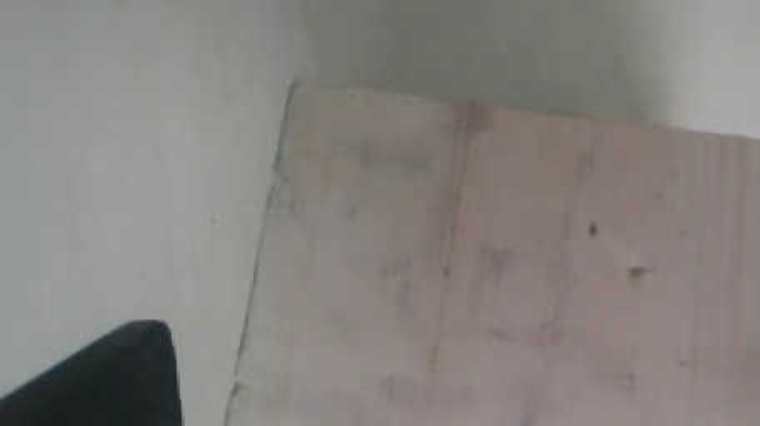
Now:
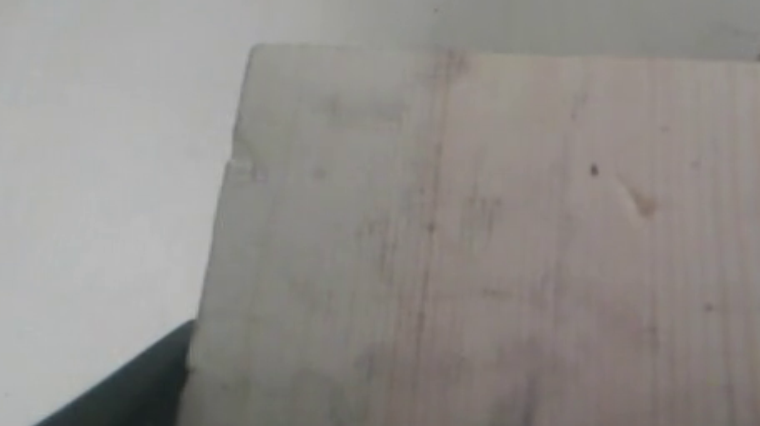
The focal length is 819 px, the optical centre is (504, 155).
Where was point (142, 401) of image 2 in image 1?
on the gripper
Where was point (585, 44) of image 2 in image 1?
out of view
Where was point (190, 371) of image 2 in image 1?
on the gripper
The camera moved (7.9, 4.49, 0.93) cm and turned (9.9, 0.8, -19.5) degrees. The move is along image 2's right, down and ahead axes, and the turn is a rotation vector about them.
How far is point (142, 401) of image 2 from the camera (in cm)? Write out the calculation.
Match in image 1: it moves with the camera, so can't triangulate
Estimated depth ≈ 9.2 cm
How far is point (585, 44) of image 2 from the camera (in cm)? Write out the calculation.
Match in image 1: out of view, so can't triangulate
Estimated depth ≈ 21.9 cm
